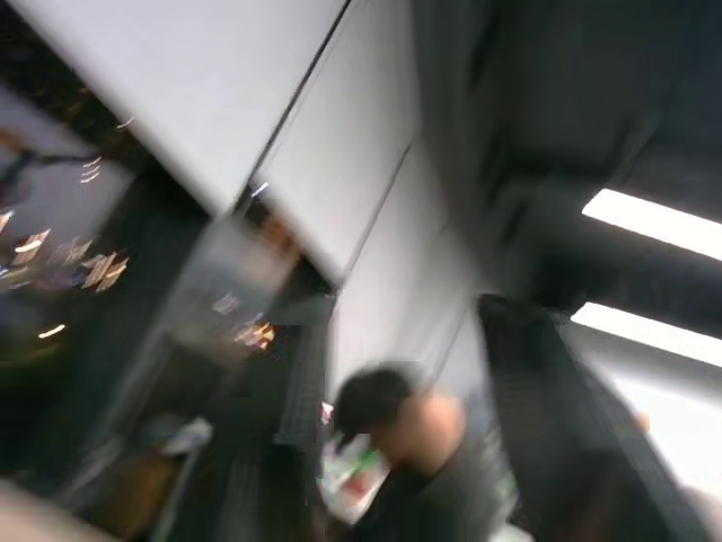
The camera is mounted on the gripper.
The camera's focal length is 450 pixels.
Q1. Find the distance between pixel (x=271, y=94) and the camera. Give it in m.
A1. 1.473 m

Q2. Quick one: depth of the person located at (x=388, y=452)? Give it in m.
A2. 0.929 m

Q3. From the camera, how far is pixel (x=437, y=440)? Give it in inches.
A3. 36.1 in

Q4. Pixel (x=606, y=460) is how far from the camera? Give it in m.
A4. 0.069 m

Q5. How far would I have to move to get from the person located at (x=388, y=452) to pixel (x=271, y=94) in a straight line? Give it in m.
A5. 1.167 m

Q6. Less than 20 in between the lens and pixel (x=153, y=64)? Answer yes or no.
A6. No

